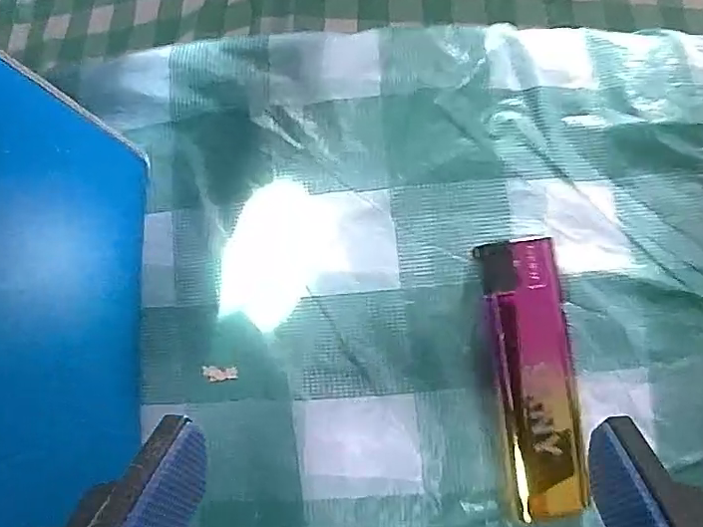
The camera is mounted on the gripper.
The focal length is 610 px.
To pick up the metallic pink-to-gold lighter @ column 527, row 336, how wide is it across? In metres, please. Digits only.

0.022

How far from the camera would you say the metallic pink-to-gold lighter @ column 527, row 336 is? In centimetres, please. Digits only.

16.0

